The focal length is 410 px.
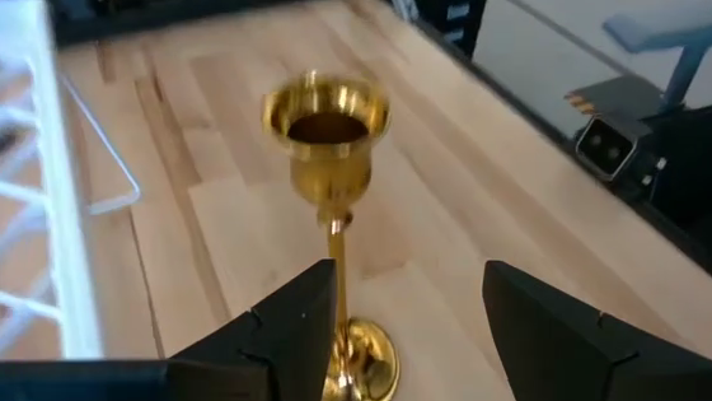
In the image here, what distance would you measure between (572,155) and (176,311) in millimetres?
350

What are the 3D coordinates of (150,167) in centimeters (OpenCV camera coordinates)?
(-17.5, -2.8, 35.9)

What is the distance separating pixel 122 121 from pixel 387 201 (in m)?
0.265

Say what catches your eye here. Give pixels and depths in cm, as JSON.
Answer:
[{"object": "cup", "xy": [327, 119], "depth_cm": 12.3}]

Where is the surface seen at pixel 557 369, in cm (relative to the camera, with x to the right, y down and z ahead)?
(3.5, 3.0, 7.0)

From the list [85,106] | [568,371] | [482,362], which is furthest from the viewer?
[85,106]

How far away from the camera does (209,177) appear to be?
35.2 centimetres

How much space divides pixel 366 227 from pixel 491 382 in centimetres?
13.9

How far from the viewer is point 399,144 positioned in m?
0.383

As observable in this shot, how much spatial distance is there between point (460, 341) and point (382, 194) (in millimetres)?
134

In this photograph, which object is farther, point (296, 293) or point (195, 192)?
point (195, 192)

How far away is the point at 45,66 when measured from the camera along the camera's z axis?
198mm

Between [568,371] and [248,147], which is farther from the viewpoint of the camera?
[248,147]

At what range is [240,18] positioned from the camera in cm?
53.2

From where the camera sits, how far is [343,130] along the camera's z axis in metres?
0.124

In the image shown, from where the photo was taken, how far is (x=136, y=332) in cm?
26.4

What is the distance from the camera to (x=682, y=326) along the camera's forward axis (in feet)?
0.871

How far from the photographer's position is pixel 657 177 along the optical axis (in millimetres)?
320
